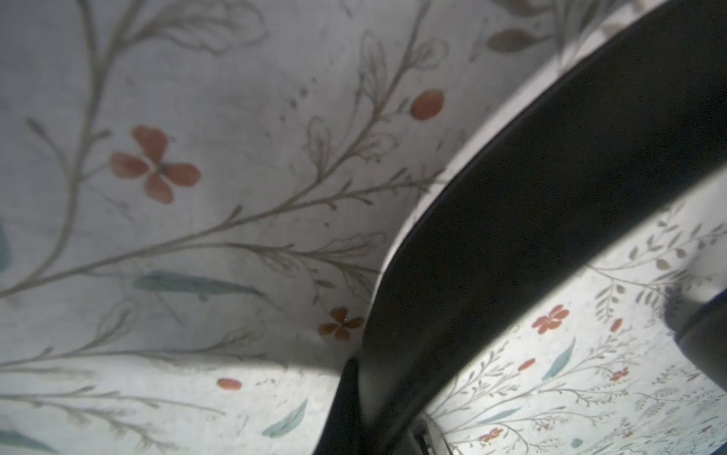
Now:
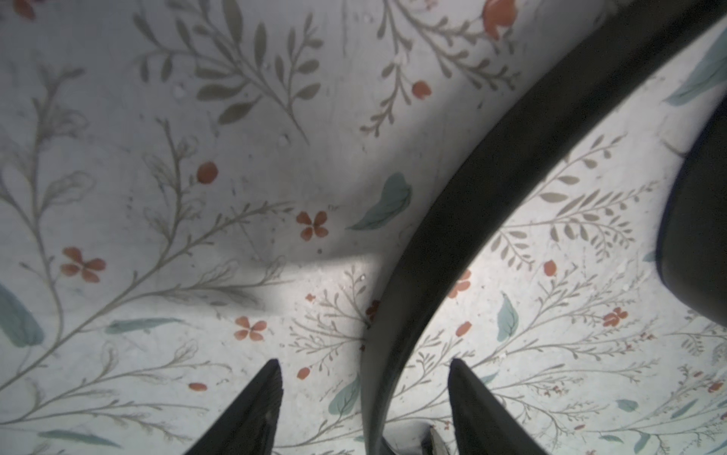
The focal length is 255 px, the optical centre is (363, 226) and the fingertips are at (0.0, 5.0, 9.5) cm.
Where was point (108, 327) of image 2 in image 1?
[143, 277]
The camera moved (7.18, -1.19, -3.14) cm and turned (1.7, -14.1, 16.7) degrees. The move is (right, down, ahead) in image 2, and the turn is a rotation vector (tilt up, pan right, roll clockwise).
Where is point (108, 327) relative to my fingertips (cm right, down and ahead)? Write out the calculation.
Match in image 1: (143, 277)
Lens distortion: small
With the camera's turn undone = (143, 277) rotated by (-1.7, 14.1, -16.7) degrees = (253, 321)
Shift in x = 253 - 108 = 145 px
Pixels from centre = 253 - 363 = -110 px
Depth = (focal length * move right - pixels from centre * move ahead) / shift = (255 * 7.18 - (-110) * (-3.14)) / 145 = (1830.9 - 345.4) / 145 = 1485.5 / 145 = 10.2 cm
Right of the camera ~ -10.2 cm
Down from the camera ~ 3.8 cm
From the fingertips = (right, down, depth) - fingertips = (-10.2, 3.8, 10.2) - (0.0, 5.0, 9.5) = (-10.2, -1.2, 0.7) cm
Between the fingers? no
